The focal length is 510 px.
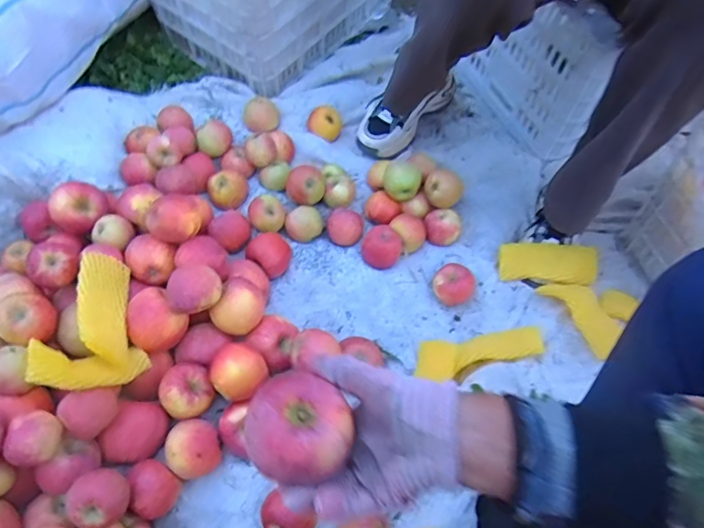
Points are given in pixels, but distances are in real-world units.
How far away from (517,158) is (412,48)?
37.7 centimetres

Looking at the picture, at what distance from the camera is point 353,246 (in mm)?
883

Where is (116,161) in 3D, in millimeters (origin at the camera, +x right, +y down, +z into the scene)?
(-416, -180, 897)

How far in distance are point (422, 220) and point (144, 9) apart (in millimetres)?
767

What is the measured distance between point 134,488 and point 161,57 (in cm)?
85.6

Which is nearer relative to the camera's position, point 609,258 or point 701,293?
point 701,293

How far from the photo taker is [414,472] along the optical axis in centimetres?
34.6

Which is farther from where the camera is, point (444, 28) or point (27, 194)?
point (27, 194)

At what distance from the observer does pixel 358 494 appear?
14.06 inches

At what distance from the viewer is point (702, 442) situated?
0.299 metres

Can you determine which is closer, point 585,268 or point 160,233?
point 160,233

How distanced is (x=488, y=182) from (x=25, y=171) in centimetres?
80.6

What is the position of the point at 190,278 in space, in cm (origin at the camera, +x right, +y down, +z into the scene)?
(-20.4, 1.9, 64.3)

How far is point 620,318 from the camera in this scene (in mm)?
800

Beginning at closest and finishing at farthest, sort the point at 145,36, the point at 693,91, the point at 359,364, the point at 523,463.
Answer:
the point at 523,463 → the point at 359,364 → the point at 693,91 → the point at 145,36

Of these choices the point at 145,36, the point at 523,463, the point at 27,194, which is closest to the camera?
the point at 523,463

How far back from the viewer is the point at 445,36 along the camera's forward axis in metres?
0.717

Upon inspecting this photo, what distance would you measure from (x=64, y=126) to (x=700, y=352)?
3.168 feet

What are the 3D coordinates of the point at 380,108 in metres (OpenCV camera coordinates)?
(0.053, -0.297, 0.971)

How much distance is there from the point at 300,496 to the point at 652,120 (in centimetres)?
57.7

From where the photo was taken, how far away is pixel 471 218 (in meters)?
0.937

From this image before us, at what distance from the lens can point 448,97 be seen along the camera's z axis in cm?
108.2

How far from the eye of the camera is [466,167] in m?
0.994
